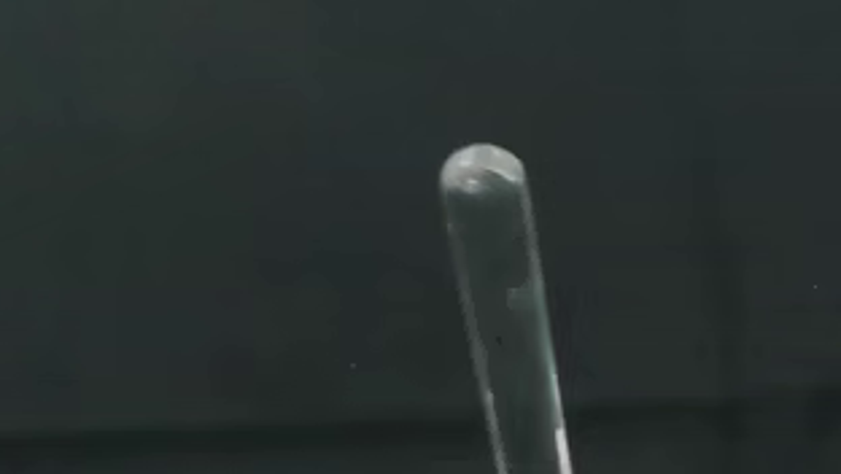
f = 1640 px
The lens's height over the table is 338 mm.
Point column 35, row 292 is 0 mm above the table.
